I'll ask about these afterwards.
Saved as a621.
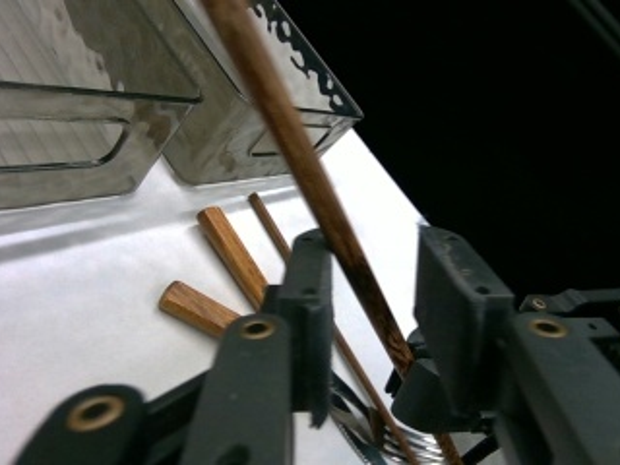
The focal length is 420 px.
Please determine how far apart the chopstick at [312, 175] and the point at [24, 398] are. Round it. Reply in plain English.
15 cm
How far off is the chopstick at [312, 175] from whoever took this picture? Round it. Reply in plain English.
Roughly 8 cm.
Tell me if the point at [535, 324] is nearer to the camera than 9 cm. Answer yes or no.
yes
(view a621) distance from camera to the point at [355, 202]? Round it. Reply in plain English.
Depth: 42 cm.
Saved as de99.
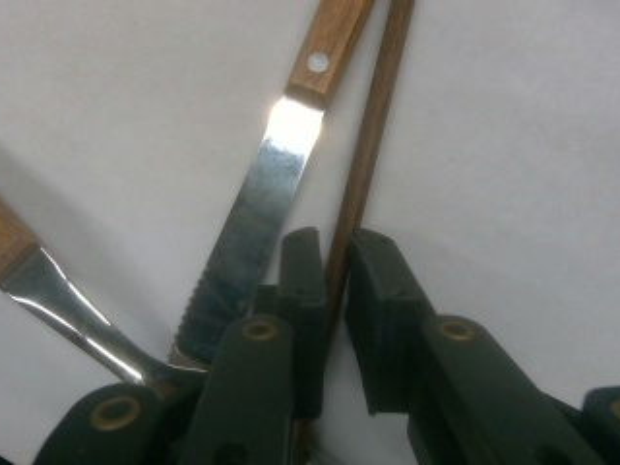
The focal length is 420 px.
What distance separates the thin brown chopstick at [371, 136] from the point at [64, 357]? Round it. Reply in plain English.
approx 10 cm
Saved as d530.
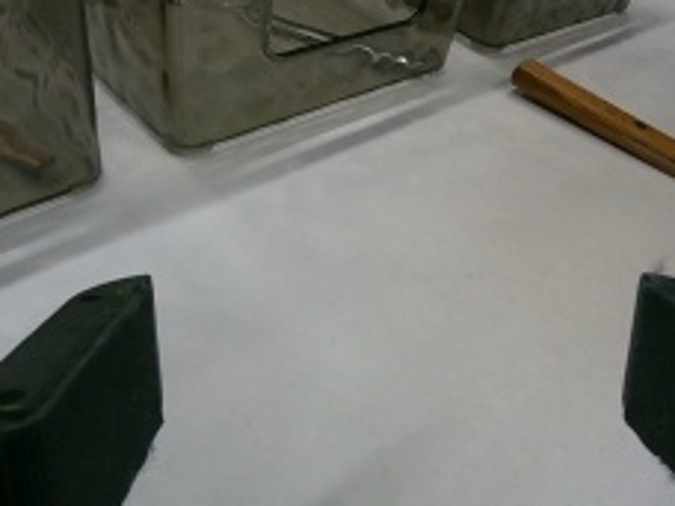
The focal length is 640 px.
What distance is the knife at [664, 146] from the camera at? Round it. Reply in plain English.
It's about 27 cm away.
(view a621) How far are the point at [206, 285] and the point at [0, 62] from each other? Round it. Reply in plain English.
approx 17 cm
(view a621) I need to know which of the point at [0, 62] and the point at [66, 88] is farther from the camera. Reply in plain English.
I think the point at [0, 62].
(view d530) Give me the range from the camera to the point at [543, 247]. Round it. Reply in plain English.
Roughly 23 cm from the viewpoint.
